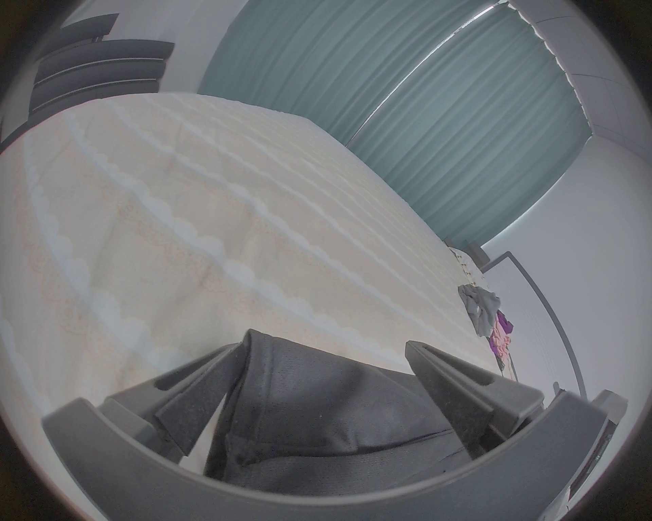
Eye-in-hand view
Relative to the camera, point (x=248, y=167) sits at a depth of 8.5 inches.
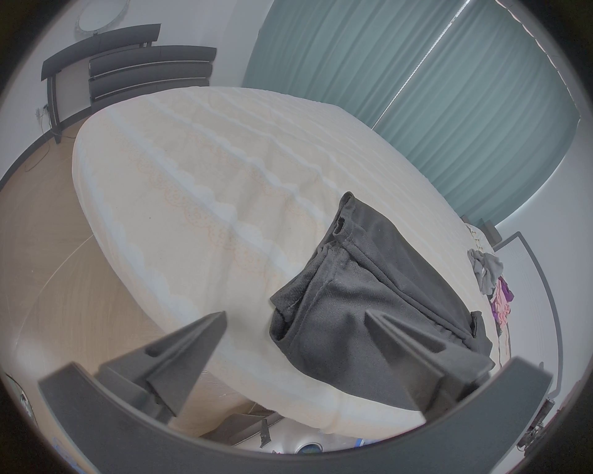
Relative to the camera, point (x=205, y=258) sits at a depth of 4.1 inches.
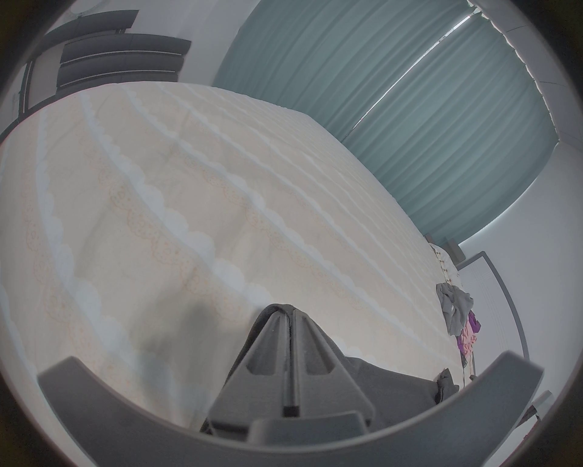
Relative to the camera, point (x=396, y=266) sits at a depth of 12.2 inches.
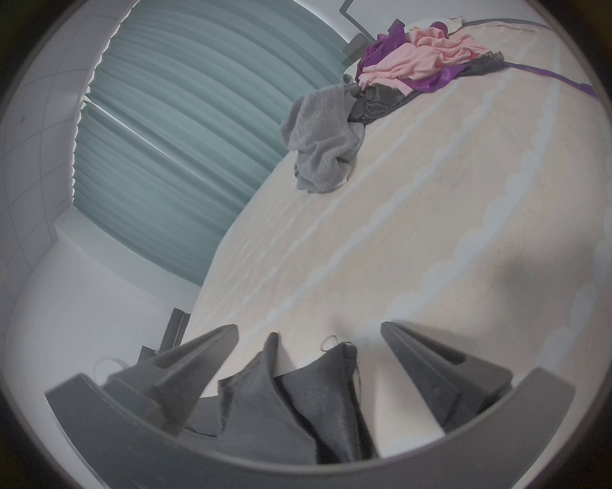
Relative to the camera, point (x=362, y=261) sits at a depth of 5.3 inches.
